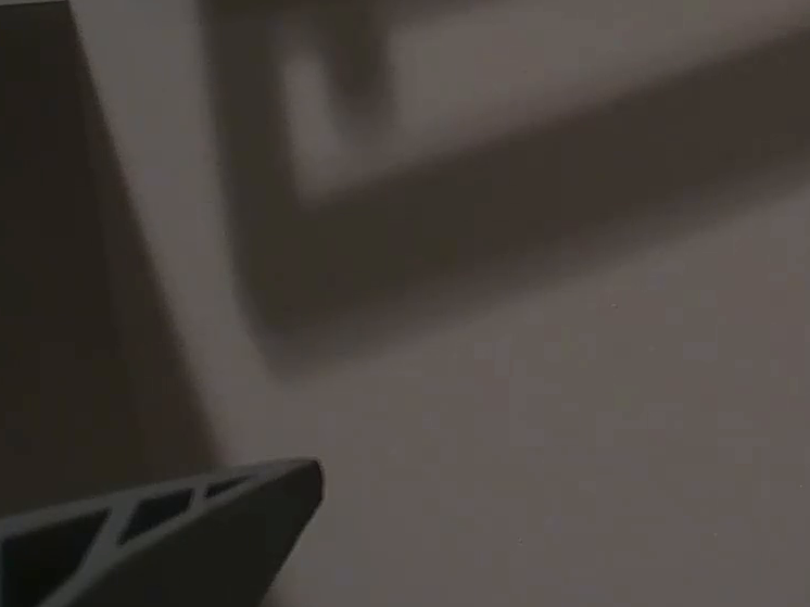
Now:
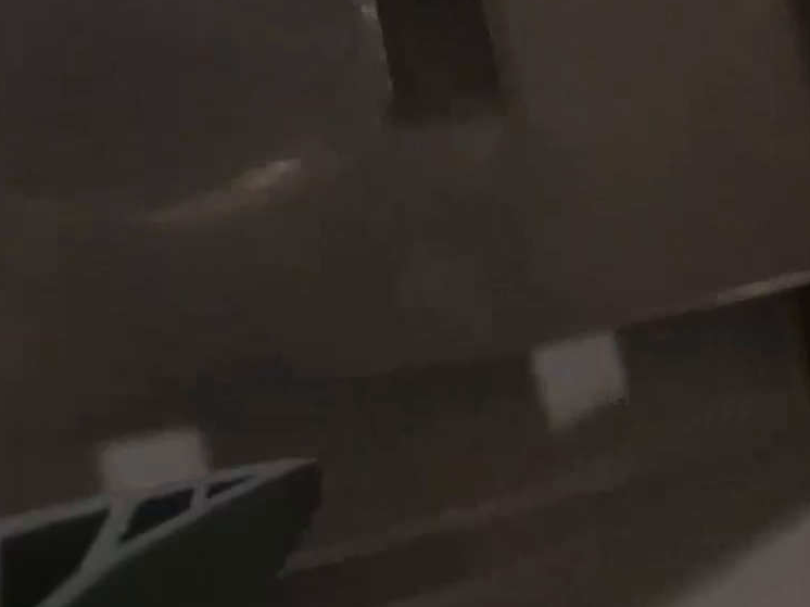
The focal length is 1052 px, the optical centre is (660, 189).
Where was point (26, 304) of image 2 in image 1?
out of view
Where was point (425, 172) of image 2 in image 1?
out of view
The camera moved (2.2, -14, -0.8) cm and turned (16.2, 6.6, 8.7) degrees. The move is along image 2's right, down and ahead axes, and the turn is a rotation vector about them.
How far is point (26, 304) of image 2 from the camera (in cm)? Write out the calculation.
In image 1: out of view, so can't triangulate
Depth by eye: about 21.7 cm
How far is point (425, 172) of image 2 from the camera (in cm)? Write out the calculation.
In image 1: out of view, so can't triangulate
Depth by eye: about 25.9 cm
